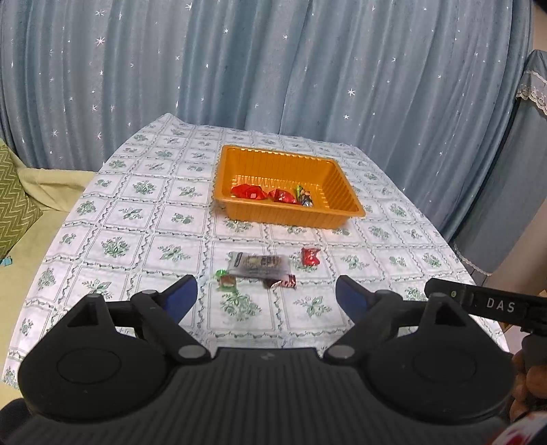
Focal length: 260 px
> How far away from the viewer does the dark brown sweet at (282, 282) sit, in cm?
around 35.2 cm
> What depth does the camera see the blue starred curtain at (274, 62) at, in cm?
around 75.6 cm
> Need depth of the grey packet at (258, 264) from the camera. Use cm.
around 34.8 cm
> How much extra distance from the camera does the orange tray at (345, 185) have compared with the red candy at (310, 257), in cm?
around 11.6 cm
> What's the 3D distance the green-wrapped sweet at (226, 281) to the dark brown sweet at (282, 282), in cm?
around 7.8 cm
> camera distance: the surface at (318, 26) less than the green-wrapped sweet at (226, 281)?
no
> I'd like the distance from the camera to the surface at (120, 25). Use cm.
around 59.9 cm
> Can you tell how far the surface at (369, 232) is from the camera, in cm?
around 51.2 cm
